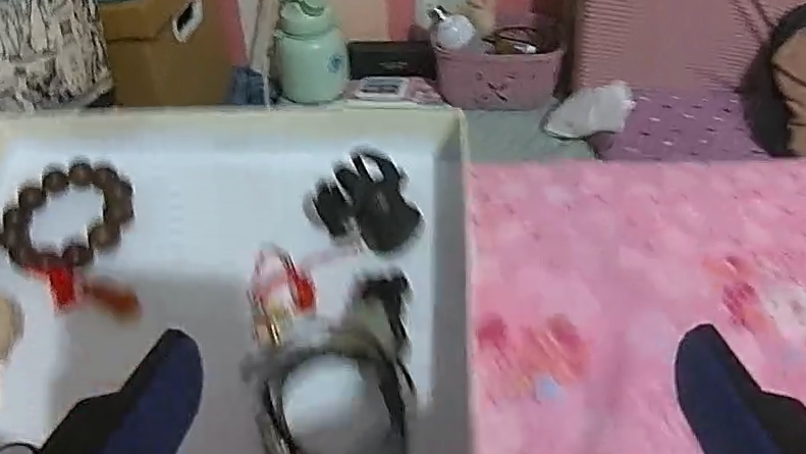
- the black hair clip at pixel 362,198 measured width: 5.4 cm
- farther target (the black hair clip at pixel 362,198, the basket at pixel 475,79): the basket
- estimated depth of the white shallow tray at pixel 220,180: 37.1 cm
